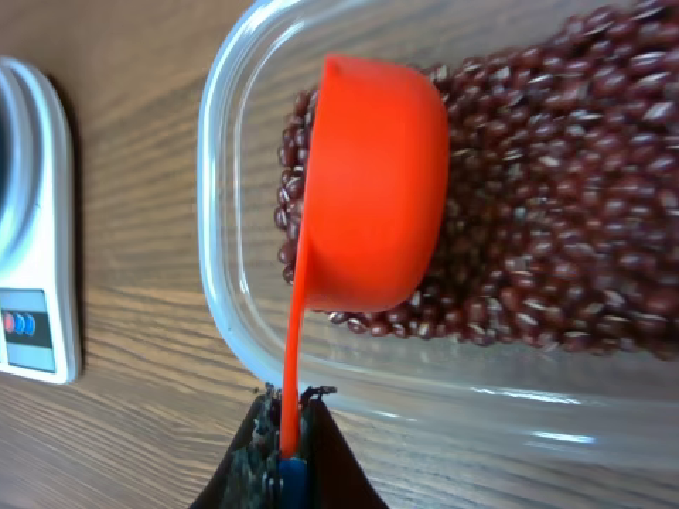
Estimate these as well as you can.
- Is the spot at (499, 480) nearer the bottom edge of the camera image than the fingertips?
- yes
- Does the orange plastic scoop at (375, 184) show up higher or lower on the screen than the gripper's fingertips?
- higher
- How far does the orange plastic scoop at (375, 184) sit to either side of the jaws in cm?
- right: 1.5 centimetres
